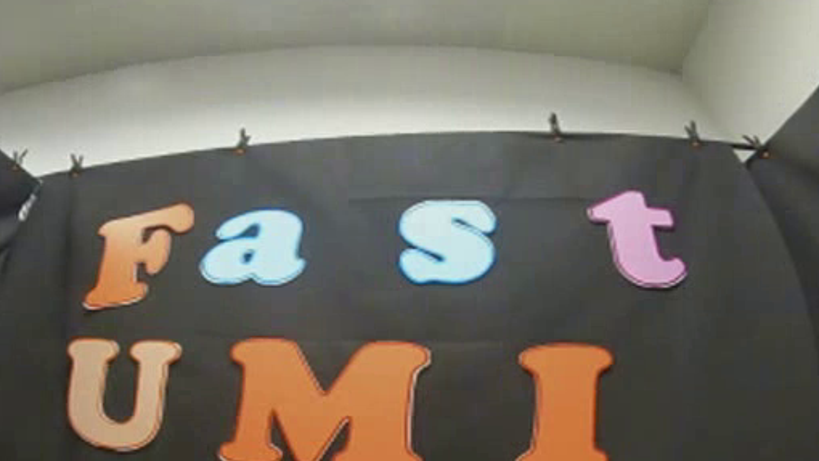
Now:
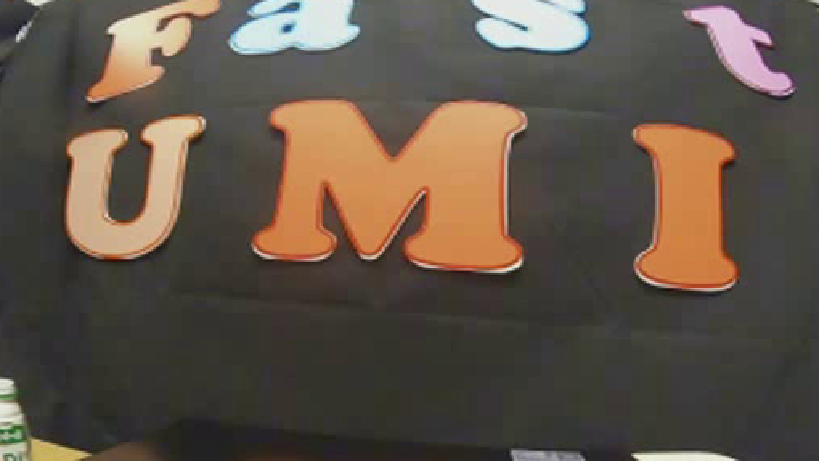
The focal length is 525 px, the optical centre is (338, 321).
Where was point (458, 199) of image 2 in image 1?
[373, 425]
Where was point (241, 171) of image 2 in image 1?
[209, 393]
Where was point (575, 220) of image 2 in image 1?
[470, 434]
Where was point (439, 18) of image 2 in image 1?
[370, 251]
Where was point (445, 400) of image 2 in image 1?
out of view
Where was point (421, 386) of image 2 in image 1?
out of view
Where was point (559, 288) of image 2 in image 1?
out of view
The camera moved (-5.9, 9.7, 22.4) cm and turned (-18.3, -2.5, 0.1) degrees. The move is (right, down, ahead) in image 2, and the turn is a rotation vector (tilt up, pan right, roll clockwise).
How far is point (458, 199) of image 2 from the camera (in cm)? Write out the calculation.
In image 1: (373, 425)
Lens distortion: too large to triangulate
Depth by eye ≈ 69.3 cm
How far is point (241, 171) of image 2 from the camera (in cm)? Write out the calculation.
In image 1: (209, 393)
Lens distortion: too large to triangulate
Depth by eye ≈ 77.9 cm
